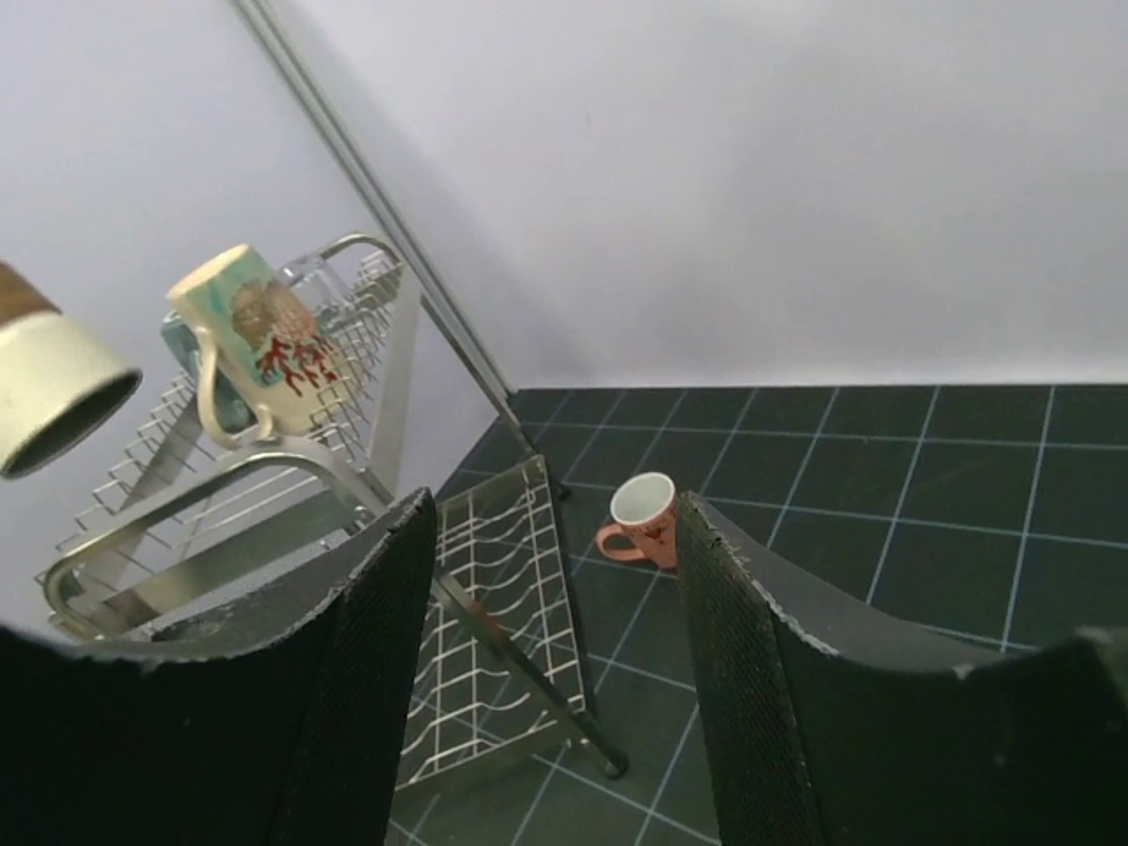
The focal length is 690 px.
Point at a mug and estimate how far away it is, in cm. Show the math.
Pixel: (644, 497)
Edges: (636, 476), (636, 559)
Size in pixels = 559 − 476 = 83 px
Real size ≈ 9.0 cm
Depth = focal length × real size ÷ size in pixels = 690 × 9.0 ÷ 83 = 74.8 cm
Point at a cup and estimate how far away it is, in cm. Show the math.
Pixel: (256, 333)
Edges: (199, 358), (318, 327)
Size in pixels = √((318 − 199)² + (358 − 327)²) = 123 px
Real size ≈ 9.0 cm
Depth = focal length × real size ÷ size in pixels = 690 × 9.0 ÷ 123 = 50.5 cm
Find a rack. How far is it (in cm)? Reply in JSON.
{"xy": [476, 709], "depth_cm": 65.4}
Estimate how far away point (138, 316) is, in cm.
78.1
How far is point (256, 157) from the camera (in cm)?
88.1
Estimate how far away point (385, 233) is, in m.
1.03
